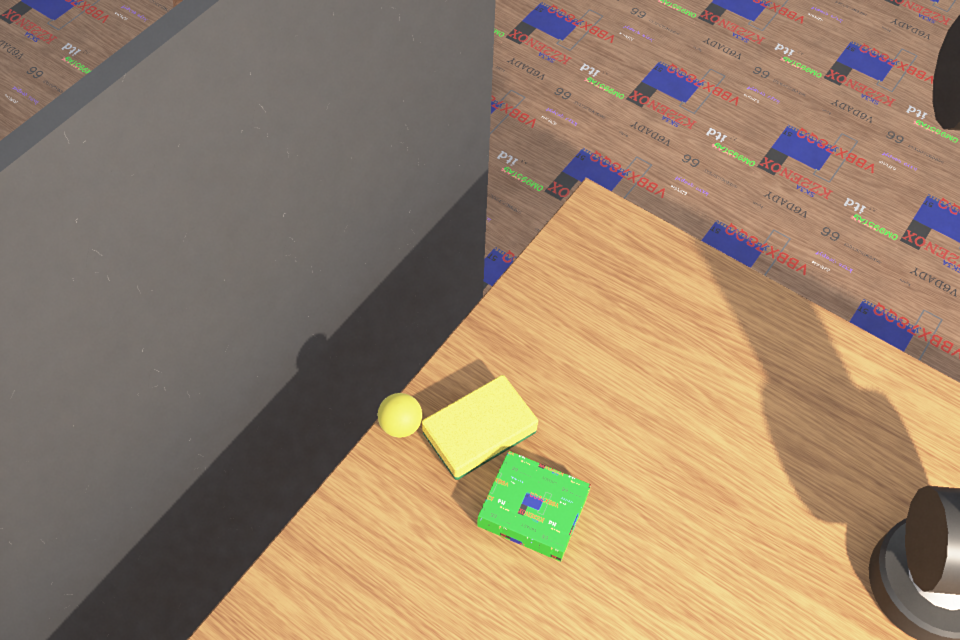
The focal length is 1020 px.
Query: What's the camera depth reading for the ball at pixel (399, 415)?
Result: 96.7 cm
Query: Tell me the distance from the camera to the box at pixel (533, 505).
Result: 93.5 cm
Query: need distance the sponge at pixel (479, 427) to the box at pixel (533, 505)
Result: 9.3 cm
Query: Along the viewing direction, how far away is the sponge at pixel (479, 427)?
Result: 97.7 cm
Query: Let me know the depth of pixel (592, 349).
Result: 105.6 cm
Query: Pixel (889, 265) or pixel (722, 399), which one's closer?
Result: pixel (722, 399)
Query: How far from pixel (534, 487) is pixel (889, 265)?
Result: 119.3 cm
